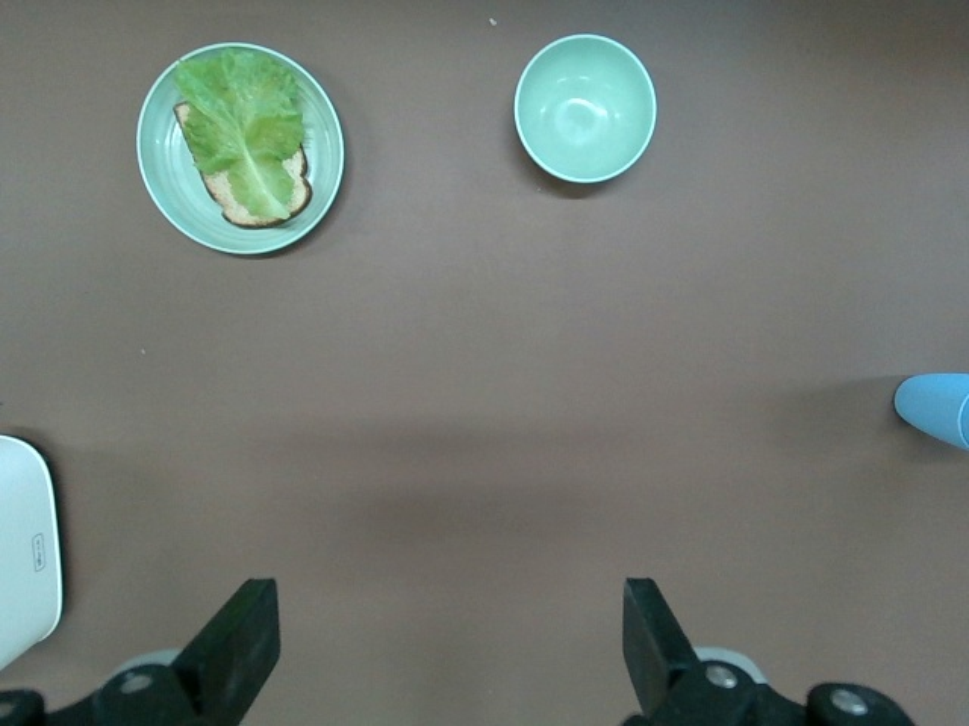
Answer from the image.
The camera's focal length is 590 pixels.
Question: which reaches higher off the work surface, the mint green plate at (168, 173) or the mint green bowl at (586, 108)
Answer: The mint green bowl is taller.

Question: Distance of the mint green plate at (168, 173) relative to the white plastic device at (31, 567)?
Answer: Approximately 424 mm.

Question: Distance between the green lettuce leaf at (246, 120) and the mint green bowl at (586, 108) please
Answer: About 332 mm apart.

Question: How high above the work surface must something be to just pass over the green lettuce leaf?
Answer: It reaches 37 mm.

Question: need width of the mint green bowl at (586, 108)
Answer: 134 mm or so.

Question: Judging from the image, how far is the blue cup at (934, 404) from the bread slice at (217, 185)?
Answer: Somewhere around 756 mm.

